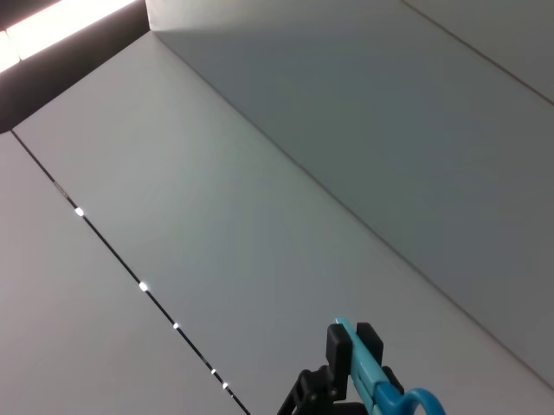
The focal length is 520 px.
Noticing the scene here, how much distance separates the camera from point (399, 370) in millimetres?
802

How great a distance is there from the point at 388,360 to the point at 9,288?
621 mm

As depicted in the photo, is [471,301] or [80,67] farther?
[80,67]

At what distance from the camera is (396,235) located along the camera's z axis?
0.851 metres

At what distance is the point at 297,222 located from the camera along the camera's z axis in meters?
0.912

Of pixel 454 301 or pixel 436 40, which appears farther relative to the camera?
pixel 454 301

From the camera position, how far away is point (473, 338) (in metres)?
0.817

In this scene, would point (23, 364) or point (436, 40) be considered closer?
point (436, 40)

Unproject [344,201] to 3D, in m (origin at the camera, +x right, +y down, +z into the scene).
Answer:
(0.108, -0.013, 0.910)

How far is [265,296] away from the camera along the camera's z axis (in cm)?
85.8

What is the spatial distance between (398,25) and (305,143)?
1.081 feet

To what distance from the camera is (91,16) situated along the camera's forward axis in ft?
9.153

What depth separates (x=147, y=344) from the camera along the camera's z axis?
826mm

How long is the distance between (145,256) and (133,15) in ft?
7.666

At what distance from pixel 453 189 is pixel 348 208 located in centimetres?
25.6

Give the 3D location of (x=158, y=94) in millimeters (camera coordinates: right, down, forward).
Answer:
(-244, -225, 1039)

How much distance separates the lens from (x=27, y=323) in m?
0.841

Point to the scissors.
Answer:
(376, 380)
